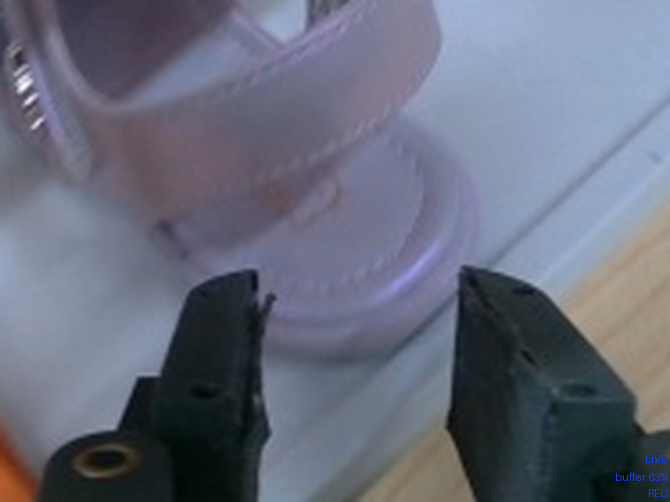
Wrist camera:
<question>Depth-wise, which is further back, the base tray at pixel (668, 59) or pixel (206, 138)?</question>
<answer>The base tray at pixel (668, 59) is the more distant one.</answer>
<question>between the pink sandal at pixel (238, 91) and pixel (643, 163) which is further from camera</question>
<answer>Pixel (643, 163) is more distant.</answer>
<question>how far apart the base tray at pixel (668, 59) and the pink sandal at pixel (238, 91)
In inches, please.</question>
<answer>Around 4.6 inches, point to point.</answer>
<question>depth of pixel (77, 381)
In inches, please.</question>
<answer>Its depth is about 6.0 inches.</answer>
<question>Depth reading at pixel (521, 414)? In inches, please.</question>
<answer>3.2 inches or so.</answer>
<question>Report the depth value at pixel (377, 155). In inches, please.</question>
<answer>Estimated at 5.8 inches.</answer>
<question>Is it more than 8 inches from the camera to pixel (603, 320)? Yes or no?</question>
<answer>No.</answer>
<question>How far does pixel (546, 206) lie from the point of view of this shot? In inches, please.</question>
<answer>It's about 6.1 inches away.</answer>
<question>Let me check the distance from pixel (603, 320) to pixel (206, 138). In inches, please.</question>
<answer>3.6 inches or so.</answer>
